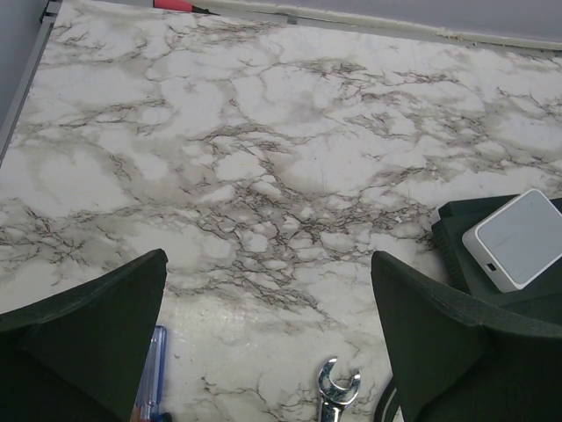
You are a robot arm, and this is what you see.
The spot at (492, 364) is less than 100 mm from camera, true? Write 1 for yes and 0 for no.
1

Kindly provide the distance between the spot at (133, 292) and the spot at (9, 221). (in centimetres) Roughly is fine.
34 cm.

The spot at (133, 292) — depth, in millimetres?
117 mm.

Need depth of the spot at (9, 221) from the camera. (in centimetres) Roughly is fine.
36 cm.

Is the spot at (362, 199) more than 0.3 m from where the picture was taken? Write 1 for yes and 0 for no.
1

